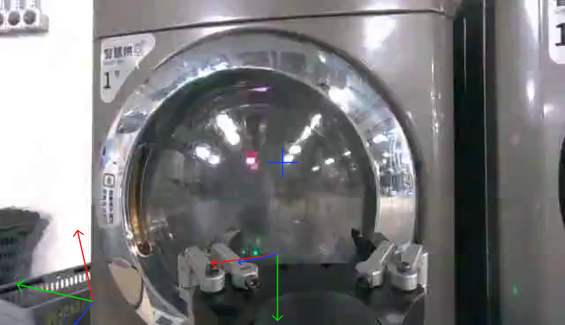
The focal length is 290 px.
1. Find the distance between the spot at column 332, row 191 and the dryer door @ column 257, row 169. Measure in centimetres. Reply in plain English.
Best guess: 14.7 cm.
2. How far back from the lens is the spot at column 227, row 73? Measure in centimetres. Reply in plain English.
The camera is 53.1 cm from the spot at column 227, row 73.
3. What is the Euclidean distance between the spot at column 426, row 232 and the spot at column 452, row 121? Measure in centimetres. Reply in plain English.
Somewhere around 19.9 cm.
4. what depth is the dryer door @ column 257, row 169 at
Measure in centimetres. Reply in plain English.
About 55.8 cm.
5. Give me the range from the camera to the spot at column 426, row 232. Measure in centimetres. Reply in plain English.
The depth is 49.9 cm.
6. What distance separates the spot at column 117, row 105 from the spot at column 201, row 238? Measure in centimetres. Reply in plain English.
30.3 cm
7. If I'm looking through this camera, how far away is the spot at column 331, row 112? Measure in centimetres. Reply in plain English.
Roughly 52.9 cm.
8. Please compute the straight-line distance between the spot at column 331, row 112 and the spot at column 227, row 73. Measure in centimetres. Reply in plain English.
20.2 cm
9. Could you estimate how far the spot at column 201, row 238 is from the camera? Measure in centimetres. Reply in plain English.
The spot at column 201, row 238 sits about 57.0 cm away.
